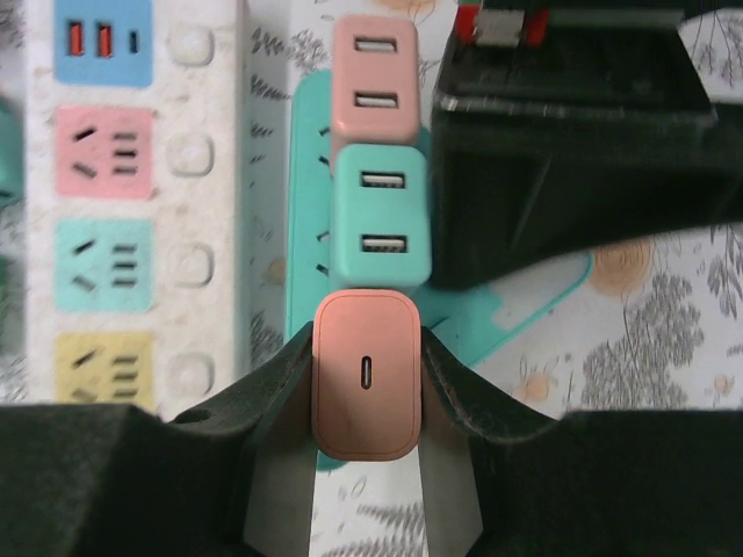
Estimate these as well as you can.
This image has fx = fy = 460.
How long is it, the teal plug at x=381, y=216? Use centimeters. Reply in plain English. It comes to about 3.9 centimeters.
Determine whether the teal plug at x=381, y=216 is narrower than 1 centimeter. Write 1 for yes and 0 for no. 0
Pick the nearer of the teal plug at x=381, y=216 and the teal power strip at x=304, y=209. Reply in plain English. The teal plug.
